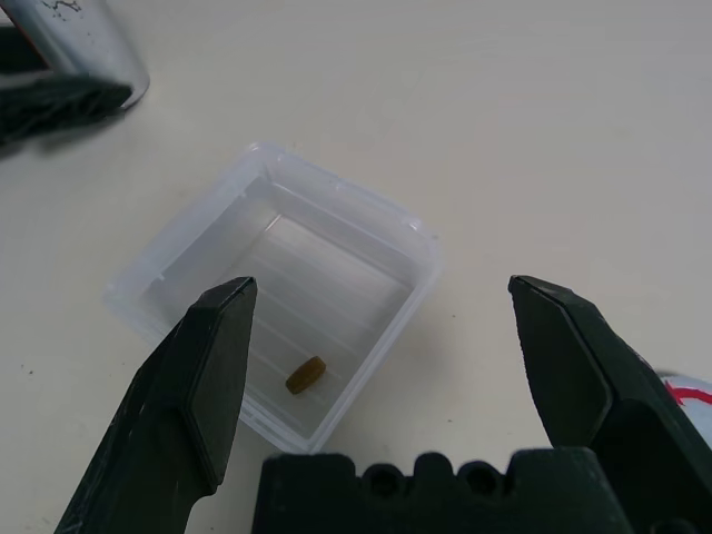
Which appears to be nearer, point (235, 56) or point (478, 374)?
point (478, 374)

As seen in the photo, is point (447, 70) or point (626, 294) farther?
point (447, 70)

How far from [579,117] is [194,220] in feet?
0.79

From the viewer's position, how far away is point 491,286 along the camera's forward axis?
0.735 ft

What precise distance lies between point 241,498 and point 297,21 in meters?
0.36

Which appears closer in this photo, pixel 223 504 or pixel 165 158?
pixel 223 504

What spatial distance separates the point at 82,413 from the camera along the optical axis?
21.4cm

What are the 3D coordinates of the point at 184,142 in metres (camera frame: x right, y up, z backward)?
(-0.117, 0.087, -0.309)

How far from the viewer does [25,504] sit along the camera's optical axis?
0.19m

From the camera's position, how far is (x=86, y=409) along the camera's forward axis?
0.703 ft

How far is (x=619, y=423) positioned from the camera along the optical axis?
3.06 inches

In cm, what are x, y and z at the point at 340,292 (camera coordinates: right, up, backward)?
(-0.5, -1.4, -23.3)

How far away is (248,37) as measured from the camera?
14.52 inches

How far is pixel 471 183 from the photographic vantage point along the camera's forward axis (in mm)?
259

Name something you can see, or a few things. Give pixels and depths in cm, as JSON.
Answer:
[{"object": "box", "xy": [367, 250], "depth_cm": 24.3}]

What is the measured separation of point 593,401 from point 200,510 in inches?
6.72

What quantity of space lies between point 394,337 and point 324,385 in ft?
0.13

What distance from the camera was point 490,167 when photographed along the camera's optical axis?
264mm
